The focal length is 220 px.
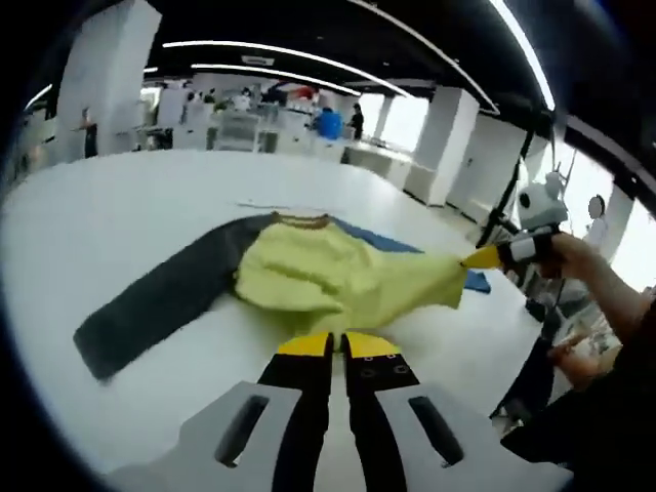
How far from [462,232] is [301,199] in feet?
11.463

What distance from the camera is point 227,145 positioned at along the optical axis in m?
1.865

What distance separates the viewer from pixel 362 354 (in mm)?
87

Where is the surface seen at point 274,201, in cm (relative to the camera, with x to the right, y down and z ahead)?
(-16.0, -10.3, 53.6)

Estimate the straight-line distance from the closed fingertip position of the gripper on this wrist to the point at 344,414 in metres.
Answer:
0.130

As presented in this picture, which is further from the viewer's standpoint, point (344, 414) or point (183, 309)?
point (183, 309)

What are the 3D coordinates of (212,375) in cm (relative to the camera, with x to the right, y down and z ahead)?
(-12.4, 13.4, 16.0)

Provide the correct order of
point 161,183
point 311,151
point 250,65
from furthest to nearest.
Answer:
1. point 250,65
2. point 311,151
3. point 161,183

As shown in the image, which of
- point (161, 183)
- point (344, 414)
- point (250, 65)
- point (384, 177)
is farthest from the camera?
point (250, 65)

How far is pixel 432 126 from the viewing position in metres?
3.577

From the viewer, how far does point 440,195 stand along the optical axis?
3997mm

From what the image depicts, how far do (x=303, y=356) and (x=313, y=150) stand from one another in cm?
248.0

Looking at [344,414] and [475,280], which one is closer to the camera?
[344,414]

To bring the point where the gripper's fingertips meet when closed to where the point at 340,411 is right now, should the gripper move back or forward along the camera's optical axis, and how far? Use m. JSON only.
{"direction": "forward", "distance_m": 0.045}

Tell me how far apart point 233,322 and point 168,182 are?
20.64 inches

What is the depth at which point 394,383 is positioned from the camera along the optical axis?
0.206 feet

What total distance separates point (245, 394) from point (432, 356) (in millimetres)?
284

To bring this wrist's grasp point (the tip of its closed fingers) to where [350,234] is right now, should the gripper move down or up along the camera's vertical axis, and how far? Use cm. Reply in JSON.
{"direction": "up", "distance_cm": 6.7}

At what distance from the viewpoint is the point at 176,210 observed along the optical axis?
37.9 centimetres

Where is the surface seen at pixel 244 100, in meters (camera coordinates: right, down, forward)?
(-2.378, -3.624, 4.384)

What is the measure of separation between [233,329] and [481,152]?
16.930ft

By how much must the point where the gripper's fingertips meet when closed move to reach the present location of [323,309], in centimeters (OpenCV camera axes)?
(-1.4, 3.2, 13.4)

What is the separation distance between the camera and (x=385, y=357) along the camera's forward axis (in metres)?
0.083

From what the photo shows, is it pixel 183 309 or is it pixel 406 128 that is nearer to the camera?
pixel 183 309

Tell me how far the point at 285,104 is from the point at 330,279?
5.959 m

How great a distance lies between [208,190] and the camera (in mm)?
499

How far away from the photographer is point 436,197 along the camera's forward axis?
397.4cm
